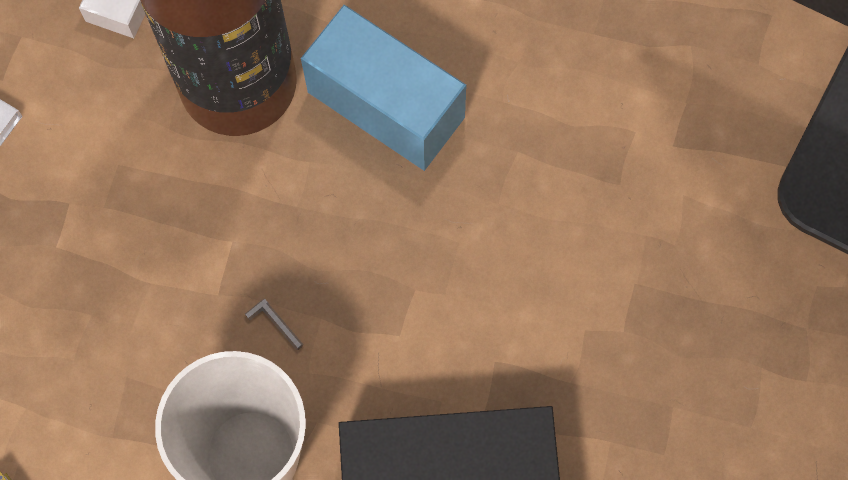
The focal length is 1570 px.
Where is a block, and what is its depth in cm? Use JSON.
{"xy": [384, 87], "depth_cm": 94.3}
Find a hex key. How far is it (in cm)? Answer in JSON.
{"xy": [276, 322], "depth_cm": 95.3}
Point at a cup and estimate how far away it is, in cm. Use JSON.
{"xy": [231, 420], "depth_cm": 93.7}
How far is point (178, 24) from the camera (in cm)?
83.9
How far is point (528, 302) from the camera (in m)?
0.961
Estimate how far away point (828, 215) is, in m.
0.965
